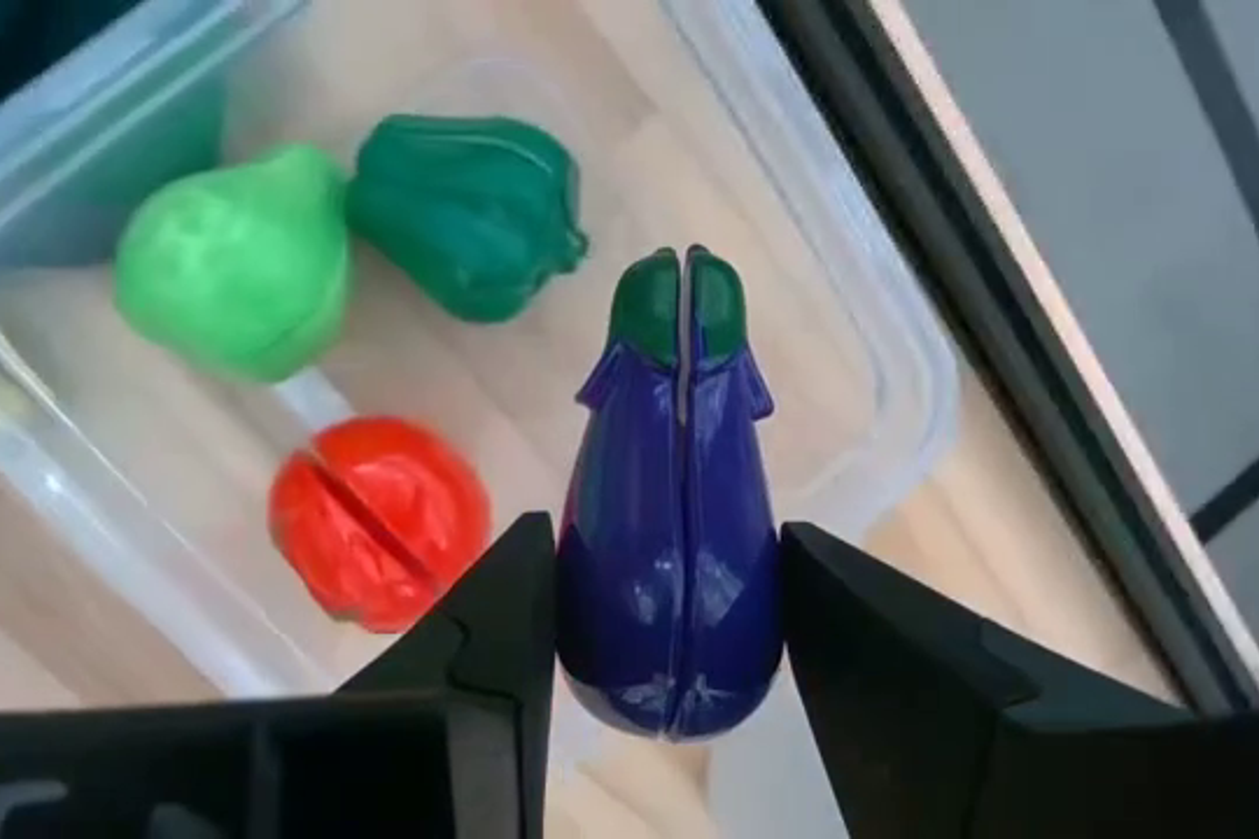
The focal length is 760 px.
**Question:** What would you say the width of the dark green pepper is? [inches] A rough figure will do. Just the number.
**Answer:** 2

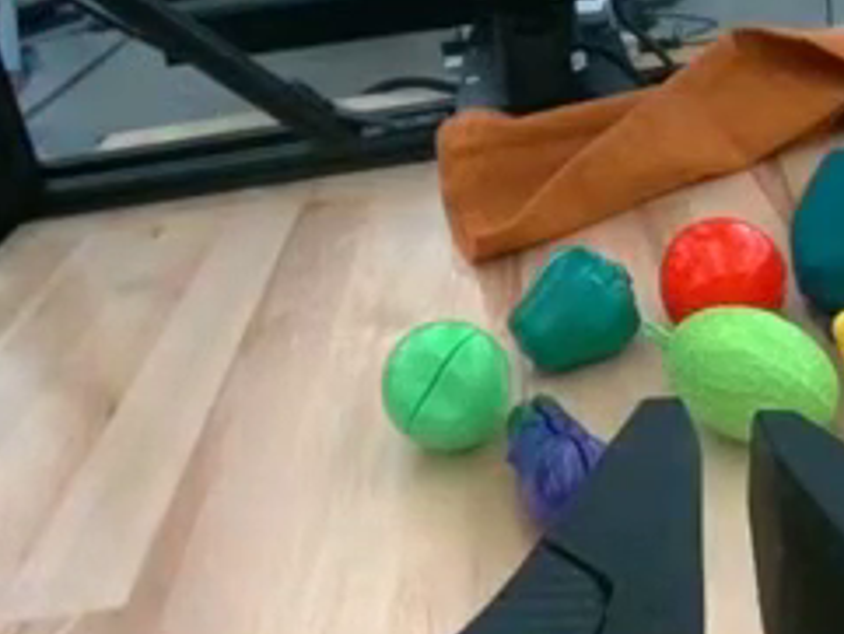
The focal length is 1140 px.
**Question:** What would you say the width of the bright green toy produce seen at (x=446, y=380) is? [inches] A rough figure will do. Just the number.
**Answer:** 2

